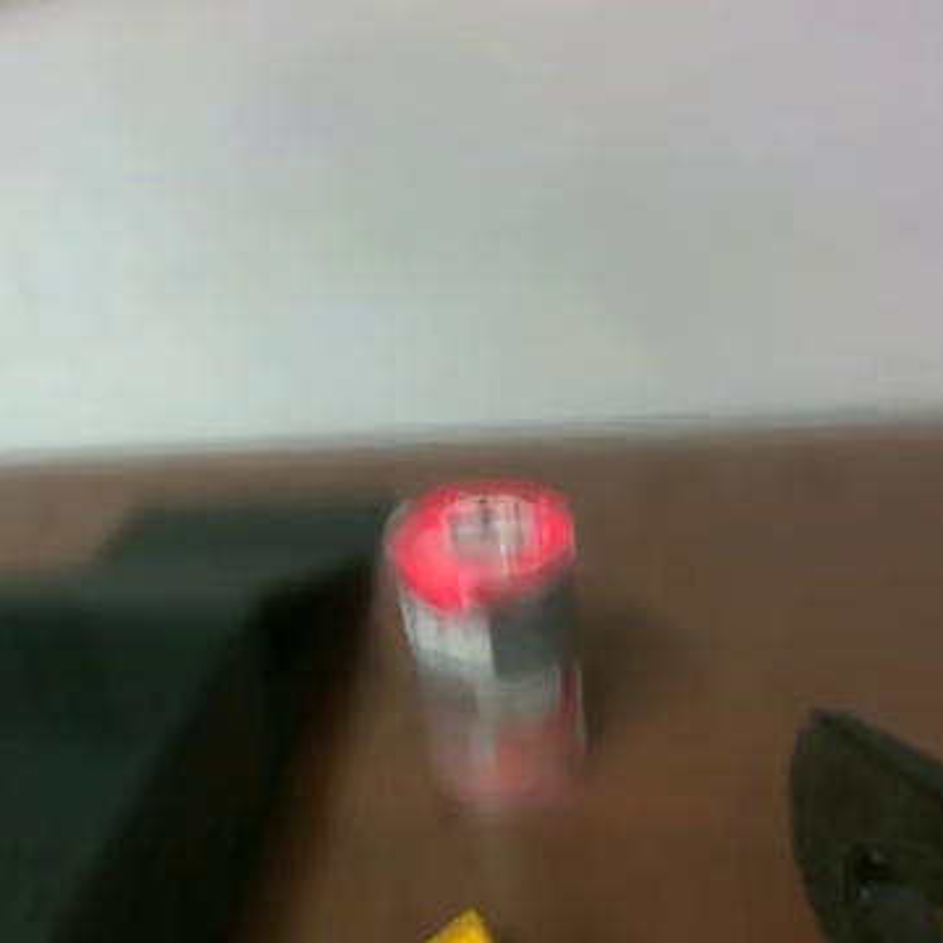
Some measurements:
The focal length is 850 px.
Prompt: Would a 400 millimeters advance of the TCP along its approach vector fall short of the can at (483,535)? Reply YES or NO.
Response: NO

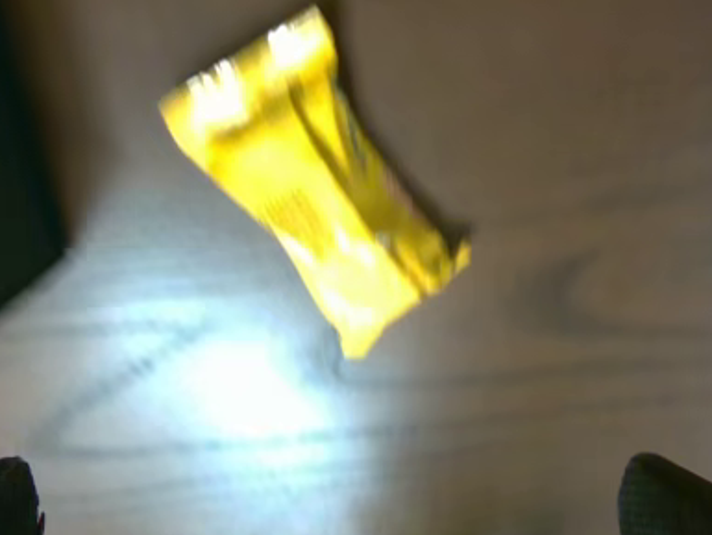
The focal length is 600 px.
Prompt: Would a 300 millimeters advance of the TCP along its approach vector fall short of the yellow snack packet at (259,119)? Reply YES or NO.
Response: NO

